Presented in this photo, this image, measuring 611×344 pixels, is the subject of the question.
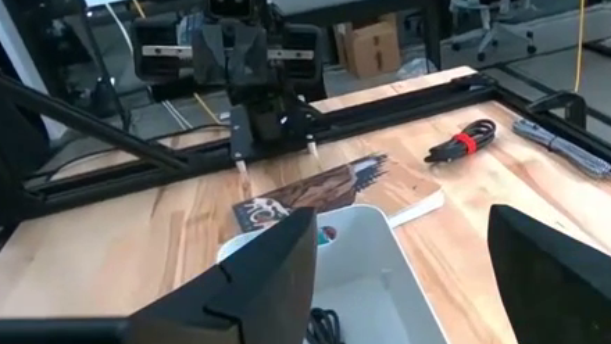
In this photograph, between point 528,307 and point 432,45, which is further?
point 432,45

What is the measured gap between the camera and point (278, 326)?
77 mm

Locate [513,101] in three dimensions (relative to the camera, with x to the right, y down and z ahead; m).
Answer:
(0.321, -0.108, 0.660)

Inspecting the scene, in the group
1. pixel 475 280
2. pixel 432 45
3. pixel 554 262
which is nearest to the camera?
pixel 554 262

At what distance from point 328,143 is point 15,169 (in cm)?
42.1

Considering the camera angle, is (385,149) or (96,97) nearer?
(385,149)

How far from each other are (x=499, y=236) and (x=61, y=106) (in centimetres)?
64.4

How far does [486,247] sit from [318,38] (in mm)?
285

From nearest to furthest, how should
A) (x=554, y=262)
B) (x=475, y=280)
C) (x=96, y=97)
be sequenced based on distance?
(x=554, y=262)
(x=475, y=280)
(x=96, y=97)

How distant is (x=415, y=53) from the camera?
339.4 centimetres

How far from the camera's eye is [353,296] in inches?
15.97

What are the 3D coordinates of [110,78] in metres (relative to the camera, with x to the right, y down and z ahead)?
(-1.294, -0.636, 3.213)

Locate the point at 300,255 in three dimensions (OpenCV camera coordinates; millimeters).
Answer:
(-1, 16, 89)

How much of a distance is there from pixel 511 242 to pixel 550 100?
60.6 cm

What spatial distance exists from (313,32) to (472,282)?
30.7 centimetres

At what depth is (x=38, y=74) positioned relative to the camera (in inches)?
130.88

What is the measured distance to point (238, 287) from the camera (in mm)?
69

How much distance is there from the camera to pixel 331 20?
100.0cm

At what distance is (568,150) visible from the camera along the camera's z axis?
1.695ft

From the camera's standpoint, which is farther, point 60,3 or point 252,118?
point 60,3

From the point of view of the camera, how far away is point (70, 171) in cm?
77.1

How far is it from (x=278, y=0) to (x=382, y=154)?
0.665 meters

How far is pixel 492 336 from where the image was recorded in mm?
344
